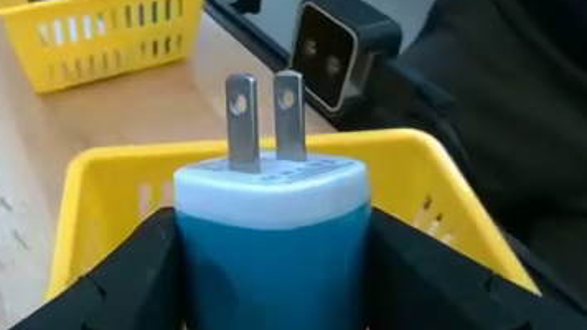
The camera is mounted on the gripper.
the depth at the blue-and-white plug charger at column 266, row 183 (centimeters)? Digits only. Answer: 8.4
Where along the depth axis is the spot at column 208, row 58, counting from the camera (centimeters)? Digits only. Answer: 32.0
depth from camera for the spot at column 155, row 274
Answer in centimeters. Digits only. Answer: 7.4
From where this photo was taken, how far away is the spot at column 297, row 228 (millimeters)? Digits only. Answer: 83
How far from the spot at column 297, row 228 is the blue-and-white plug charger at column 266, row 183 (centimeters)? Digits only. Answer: 0.8
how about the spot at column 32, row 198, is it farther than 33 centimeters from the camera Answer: no
